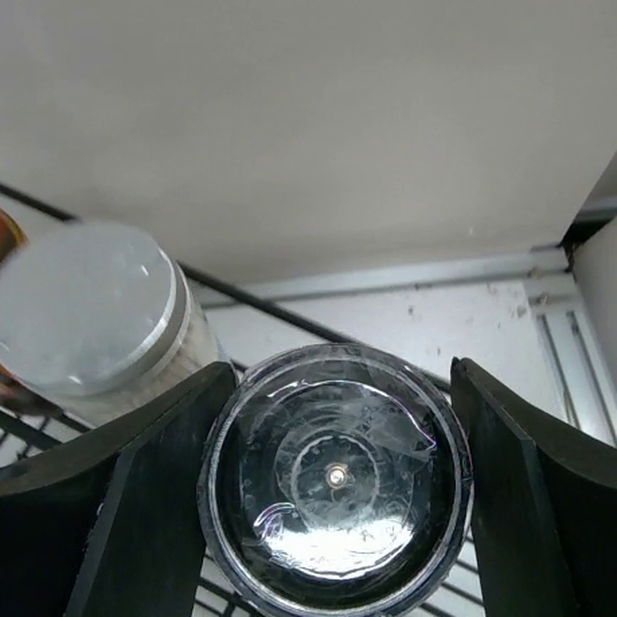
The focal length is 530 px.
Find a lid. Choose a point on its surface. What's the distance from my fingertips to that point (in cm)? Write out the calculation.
Where the fingertips would meet: pixel (342, 372), depth ≈ 14.9 cm
Lid: pixel (85, 307), depth ≈ 15.7 cm
Ahead = object depth - fingertip depth = 15.7 - 14.9 = 0.8 cm
Right of the fingertips ≈ -7.7 cm
Down from the fingertips ≈ -1.8 cm
Total distance = √(ahead² + right² + down²) = √(0.8² + (-7.7)² + (-1.8)²) = 7.9 cm
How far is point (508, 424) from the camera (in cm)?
9.5
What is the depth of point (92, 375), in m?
0.15
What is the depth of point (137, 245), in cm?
16.6
